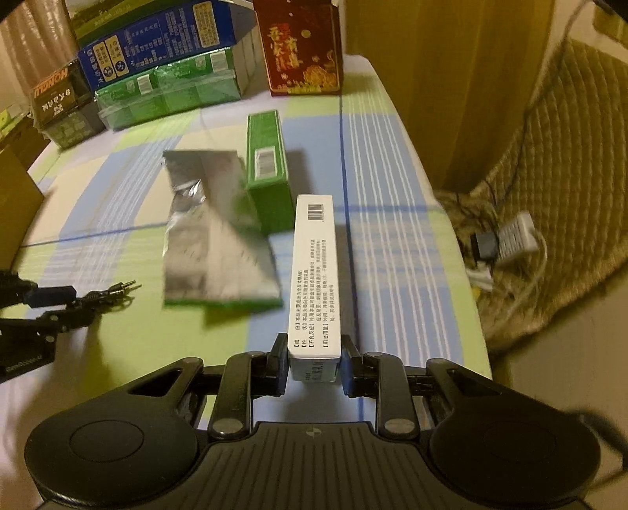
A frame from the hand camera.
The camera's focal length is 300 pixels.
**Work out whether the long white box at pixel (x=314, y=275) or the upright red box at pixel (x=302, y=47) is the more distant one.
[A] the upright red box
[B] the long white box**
[A]

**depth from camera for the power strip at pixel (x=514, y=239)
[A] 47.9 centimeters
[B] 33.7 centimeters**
[A]

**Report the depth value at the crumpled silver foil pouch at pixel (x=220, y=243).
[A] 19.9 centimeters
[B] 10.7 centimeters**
[A]

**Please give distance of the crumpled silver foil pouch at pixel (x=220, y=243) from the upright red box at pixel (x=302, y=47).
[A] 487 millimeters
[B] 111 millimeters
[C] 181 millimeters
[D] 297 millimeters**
[D]

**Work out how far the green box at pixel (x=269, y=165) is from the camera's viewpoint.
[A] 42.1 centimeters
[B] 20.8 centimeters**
[B]

